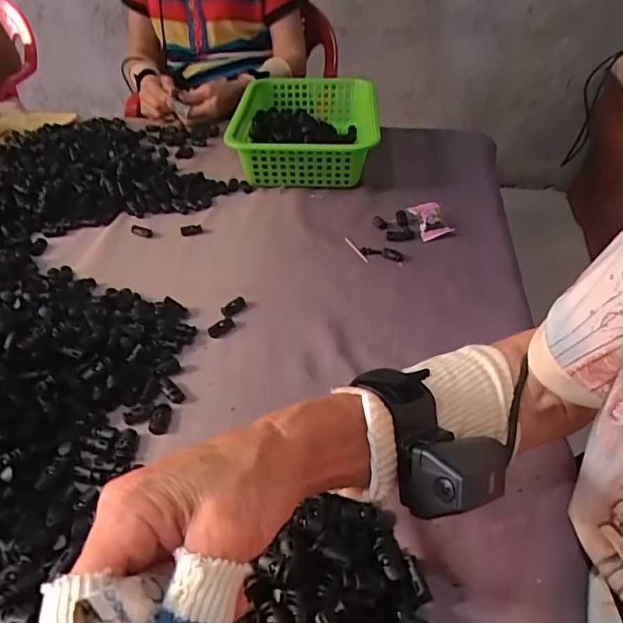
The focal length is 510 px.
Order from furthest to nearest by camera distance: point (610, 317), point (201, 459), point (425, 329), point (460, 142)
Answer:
point (460, 142) > point (425, 329) > point (610, 317) > point (201, 459)

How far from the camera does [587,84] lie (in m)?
1.571

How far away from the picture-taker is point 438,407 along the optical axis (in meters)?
0.298

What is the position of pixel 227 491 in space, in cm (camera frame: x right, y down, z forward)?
(-3.2, 6.8, 19.3)

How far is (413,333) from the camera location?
1.762 feet

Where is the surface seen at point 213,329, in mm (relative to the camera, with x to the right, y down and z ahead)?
(-102, 18, 534)

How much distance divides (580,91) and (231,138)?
4.476 ft

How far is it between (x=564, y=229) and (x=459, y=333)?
1.473m

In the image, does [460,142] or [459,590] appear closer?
[459,590]

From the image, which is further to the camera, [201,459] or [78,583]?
[201,459]

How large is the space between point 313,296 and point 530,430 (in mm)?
291

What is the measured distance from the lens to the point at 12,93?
129.9 cm

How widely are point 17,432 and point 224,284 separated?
28.0cm

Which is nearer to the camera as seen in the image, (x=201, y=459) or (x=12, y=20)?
(x=201, y=459)

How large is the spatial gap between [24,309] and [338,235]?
37.6cm

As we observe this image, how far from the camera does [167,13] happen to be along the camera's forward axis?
101.9 cm

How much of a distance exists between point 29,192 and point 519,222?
1.520m

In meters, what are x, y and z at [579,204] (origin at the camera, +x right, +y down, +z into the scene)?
(0.922, -0.367, 1.761)

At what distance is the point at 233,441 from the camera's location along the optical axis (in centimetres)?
21.7

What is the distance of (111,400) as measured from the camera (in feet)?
1.499

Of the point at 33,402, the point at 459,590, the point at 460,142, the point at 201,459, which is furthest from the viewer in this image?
the point at 460,142

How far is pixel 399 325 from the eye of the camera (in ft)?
1.769

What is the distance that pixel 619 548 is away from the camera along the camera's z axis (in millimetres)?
310
